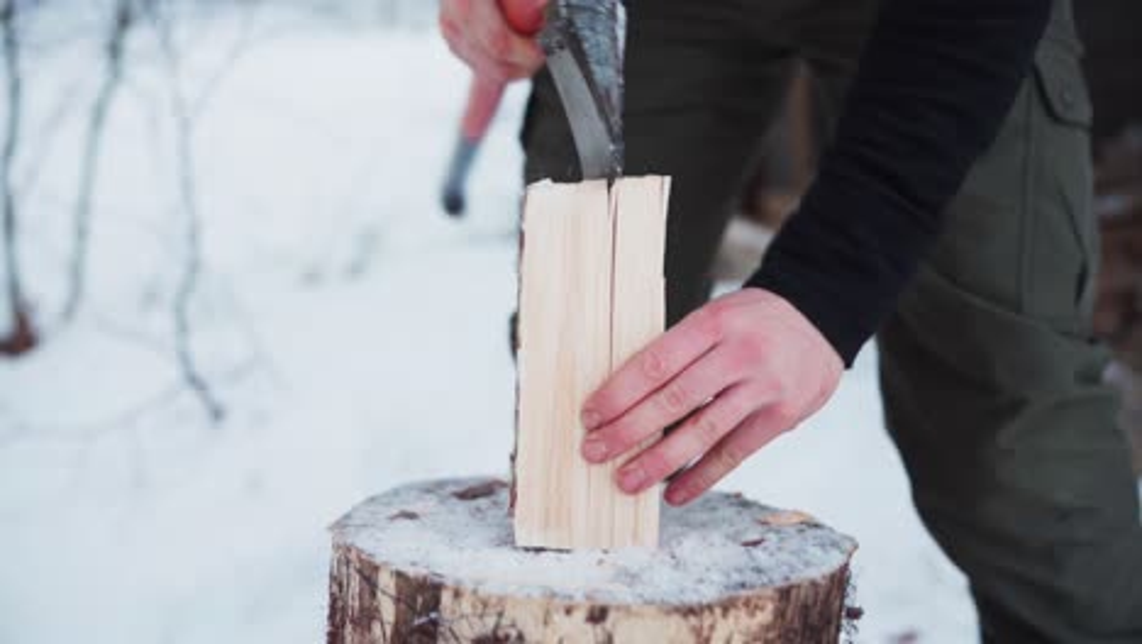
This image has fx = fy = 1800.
Quick one: is the wooden plank near (579, 354) under 3 centimeters wide?
no
Tell me how long the wooden plank near (579, 354) is, end to end. I need it in cm. No need to be exact. Leave out the unit.
24
What's the distance to the wooden plank near (579, 354) from the camera position? I need it in cm. No need to be exact. Leave out the unit.
119
